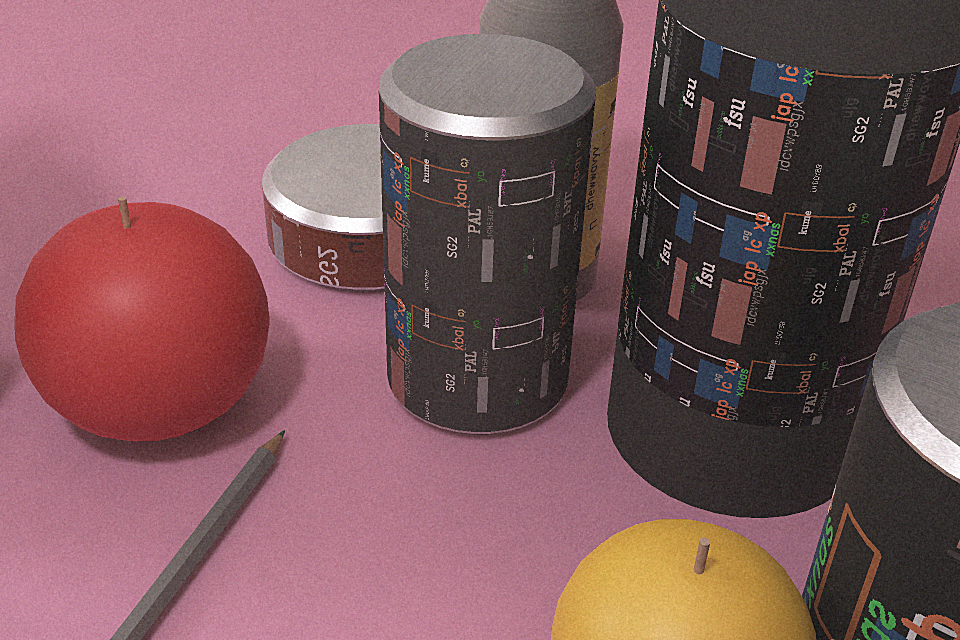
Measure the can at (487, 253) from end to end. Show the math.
Actual span ≈ 13.2 cm
Opposite edges: (487, 34), (487, 433)
Span in the image = 433 - 34 = 399 px
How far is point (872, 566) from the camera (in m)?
0.267
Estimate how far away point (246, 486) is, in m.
0.366
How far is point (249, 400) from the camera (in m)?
0.408
